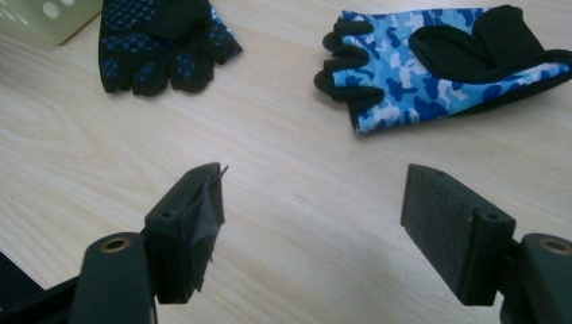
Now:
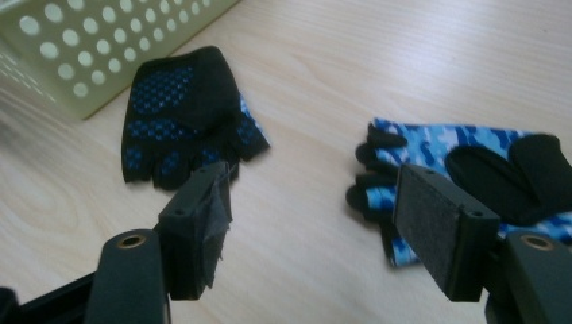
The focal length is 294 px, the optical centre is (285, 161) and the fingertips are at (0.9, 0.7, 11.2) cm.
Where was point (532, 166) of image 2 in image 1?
[492, 35]
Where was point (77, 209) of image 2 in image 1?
[63, 120]
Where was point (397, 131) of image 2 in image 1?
[363, 19]
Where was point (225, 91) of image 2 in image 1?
[195, 1]
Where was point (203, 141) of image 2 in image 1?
[177, 49]
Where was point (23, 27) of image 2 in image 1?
out of view
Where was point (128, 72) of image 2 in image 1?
out of view
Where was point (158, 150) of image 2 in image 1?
[134, 60]
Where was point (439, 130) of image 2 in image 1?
[405, 16]
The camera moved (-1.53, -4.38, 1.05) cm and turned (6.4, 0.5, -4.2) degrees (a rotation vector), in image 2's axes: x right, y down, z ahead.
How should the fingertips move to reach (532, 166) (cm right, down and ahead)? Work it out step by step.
Same point in image 1: (492, 35)
Lens distortion: small
Without the rotation = (492, 35) rotated by (-6.4, -0.5, 4.2) degrees = (488, 87)
Shift in y = 87 - 166 = -79 px
Pixels from centre = 87 - 161 = -74 px
Depth = (focal length · move down - pixels from centre · move ahead) / shift = (294 · (-4.38) - (-74) · 1.05) / (-79) = (-1287.72 - (-77.7)) / (-79) = -1210.02 / (-79) = 15.3 cm
Right of the camera ≈ 13.0 cm
Down from the camera ≈ 0.3 cm
From the fingertips = (right, down, depth) - fingertips = (13.0, 0.3, 15.3) - (0.9, 0.7, 11.2) = (12.1, -0.4, 4.1) cm
Would closing now pinch that exact spot? no
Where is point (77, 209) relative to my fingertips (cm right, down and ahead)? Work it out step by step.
Same point in image 1: (63, 120)
Lens distortion: small
Without the rotation = (63, 120) rotated by (-6.4, -0.5, 4.2) degrees = (64, 137)
Shift in y = 137 - 209 = -72 px
Pixels from centre = 137 - 161 = -24 px
Depth = (focal length · move down - pixels from centre · move ahead) / shift = (294 · (-4.38) - (-24) · 1.05) / (-72) = (-1287.72 - (-25.2)) / (-72) = -1262.52 / (-72) = 17.5 cm
Right of the camera = (x - centre x) · depth / focal length = (77 - 285) · 17.5 / 294 = -12.4 cm
Down from the camera = (y - centre y) · depth / focal length = (209 - 161) · 17.5 / 294 = 2.9 cm
From the fingertips = (right, down, depth) - fingertips = (-12.4, 2.9, 17.5) - (0.9, 0.7, 11.2) = (-13.3, 2.2, 6.3) cm
Would closing now pinch that exact spot? no
